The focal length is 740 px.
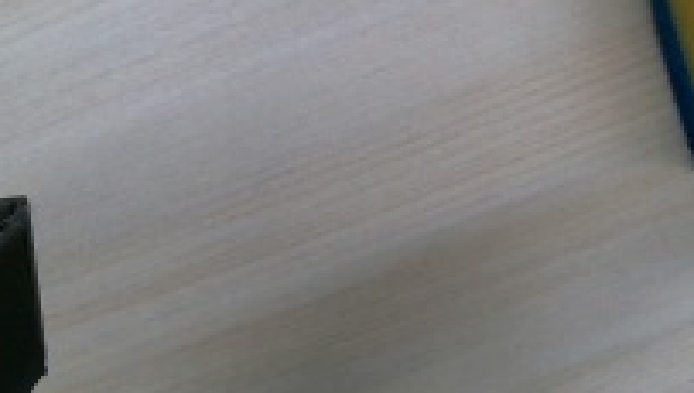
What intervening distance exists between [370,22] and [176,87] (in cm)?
4.3

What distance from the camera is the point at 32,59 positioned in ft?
0.508

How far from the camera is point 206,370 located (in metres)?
0.147

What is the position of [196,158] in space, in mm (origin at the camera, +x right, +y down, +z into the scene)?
(-31, -8, 152)

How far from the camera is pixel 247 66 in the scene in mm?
154

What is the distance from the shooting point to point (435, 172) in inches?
5.96

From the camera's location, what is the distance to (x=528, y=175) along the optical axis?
150 mm

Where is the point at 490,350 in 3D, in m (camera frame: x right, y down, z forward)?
(0.028, 0.030, 0.147)

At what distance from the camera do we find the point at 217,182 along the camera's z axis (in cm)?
15.2

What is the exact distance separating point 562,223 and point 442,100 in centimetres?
3.4

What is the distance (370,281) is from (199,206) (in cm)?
3.8

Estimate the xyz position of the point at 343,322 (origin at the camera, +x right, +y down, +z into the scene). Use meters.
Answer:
(-0.001, 0.025, 0.148)

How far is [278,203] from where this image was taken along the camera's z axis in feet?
0.496

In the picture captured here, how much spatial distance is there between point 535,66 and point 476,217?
3.4 centimetres

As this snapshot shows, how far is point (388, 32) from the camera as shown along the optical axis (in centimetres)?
15.5

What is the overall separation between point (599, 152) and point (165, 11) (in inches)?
3.72

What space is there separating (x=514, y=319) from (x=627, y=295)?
2.3 cm

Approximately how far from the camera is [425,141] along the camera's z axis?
0.152 metres
